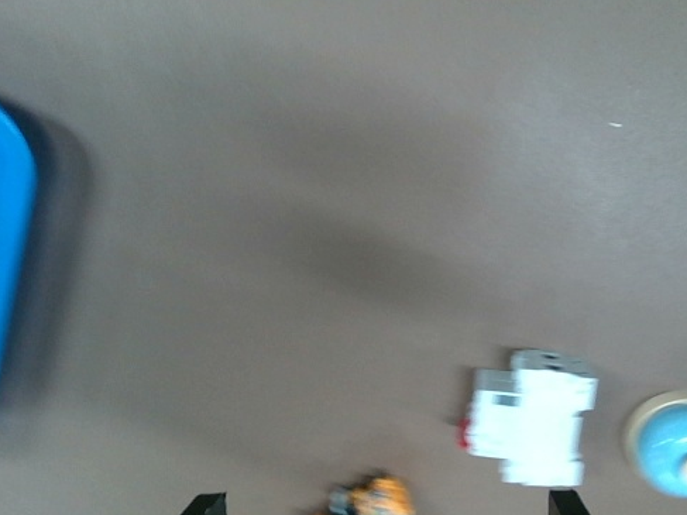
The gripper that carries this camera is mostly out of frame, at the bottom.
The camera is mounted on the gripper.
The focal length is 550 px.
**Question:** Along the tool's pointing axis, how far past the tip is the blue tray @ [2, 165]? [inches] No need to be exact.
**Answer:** About 8in

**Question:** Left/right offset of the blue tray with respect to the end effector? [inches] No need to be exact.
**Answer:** 10in left

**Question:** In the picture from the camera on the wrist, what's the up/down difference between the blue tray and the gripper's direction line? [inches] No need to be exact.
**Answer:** 5in up

